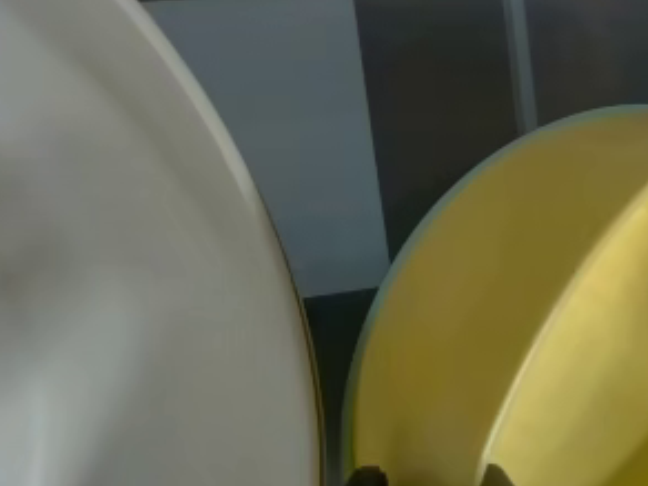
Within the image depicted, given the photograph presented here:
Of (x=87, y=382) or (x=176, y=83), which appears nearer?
(x=176, y=83)

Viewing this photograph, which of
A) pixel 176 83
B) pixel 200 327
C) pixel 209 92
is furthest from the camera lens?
pixel 209 92

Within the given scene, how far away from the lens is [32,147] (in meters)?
0.134

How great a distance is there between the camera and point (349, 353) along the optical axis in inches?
6.81

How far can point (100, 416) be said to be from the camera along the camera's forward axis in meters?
0.144

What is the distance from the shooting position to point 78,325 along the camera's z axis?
0.470 ft

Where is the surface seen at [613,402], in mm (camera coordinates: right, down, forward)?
(63, 35, 148)

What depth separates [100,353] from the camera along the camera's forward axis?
0.468ft

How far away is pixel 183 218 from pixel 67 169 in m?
0.023

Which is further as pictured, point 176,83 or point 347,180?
point 347,180

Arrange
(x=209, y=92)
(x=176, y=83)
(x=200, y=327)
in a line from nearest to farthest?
(x=176, y=83), (x=200, y=327), (x=209, y=92)

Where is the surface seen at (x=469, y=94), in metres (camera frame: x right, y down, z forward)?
(0.037, -0.037, 0.179)

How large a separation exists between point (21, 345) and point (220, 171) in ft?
0.194

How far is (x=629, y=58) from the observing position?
0.183 meters

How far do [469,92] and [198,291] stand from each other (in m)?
0.089

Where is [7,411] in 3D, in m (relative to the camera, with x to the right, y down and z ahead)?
(-0.059, 0.032, 0.146)

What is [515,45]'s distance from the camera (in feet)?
0.591

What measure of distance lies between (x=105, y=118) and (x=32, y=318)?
0.146 feet

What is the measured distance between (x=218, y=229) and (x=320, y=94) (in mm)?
64

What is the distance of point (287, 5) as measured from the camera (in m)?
0.174

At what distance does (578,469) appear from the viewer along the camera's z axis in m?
0.148

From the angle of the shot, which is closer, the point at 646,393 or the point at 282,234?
the point at 646,393
